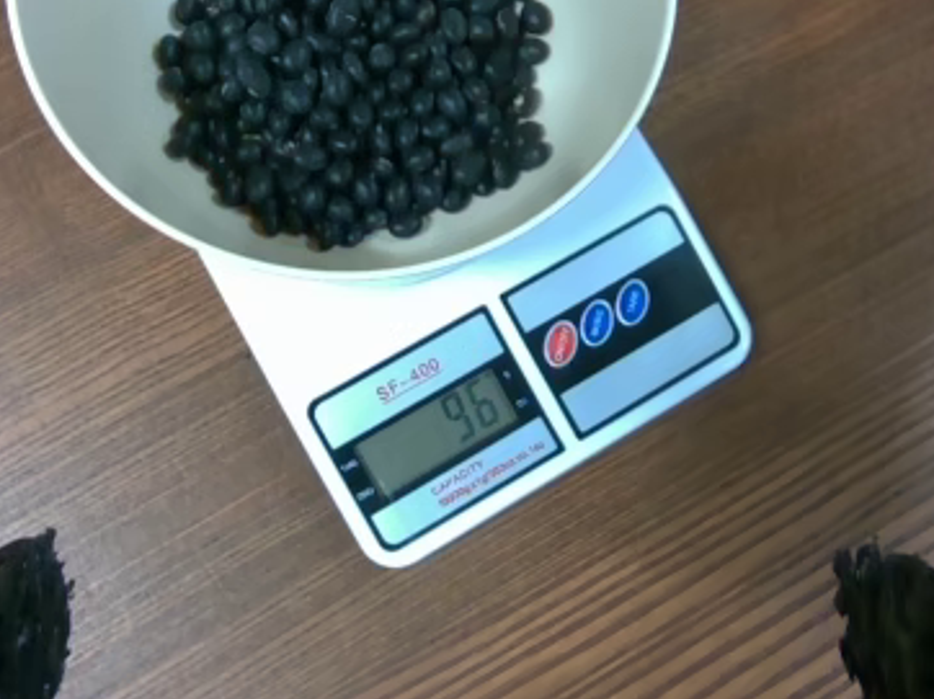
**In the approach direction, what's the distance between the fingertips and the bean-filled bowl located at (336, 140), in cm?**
about 17.7 centimetres

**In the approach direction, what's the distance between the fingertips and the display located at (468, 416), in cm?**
about 16.2 centimetres

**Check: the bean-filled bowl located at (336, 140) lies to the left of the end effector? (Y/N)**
Y

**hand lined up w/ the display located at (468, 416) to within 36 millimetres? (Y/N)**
N

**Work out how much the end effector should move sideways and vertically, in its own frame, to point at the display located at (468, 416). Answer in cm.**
left by 0.2 centimetres / down by 8.7 centimetres

